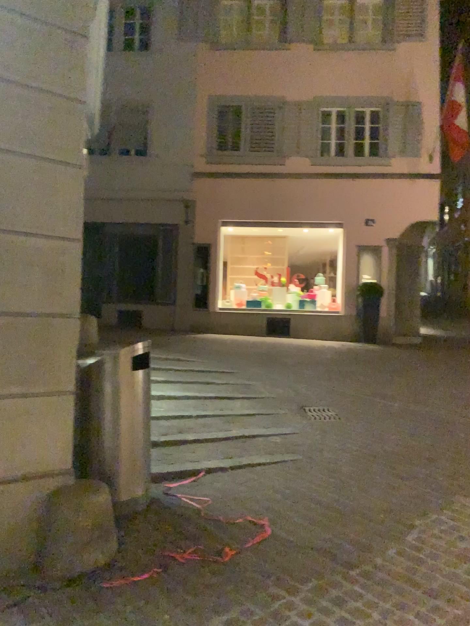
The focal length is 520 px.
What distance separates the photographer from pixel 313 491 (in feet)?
12.7

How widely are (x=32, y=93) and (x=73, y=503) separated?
7.99ft

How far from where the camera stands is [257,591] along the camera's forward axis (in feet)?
8.84

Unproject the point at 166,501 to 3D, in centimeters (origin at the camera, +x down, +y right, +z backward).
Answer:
(140, -48, -374)

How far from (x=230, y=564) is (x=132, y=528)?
0.77 meters

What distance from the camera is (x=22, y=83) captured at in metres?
3.06

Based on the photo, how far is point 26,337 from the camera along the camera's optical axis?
3.08 metres

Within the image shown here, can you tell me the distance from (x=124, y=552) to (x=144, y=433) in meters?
0.83

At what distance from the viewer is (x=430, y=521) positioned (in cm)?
343

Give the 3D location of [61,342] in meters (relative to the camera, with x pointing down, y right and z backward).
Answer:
(0.22, -1.06, -3.20)

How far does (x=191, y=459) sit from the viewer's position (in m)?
4.45

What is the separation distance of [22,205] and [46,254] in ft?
1.03

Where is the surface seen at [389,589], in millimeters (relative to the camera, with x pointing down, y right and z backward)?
(1474, 807, -2711)

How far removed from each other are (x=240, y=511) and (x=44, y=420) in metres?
1.46

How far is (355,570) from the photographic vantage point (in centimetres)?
288

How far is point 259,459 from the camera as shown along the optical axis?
14.7 ft

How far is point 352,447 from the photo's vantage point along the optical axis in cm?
476

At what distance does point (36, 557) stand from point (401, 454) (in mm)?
3059
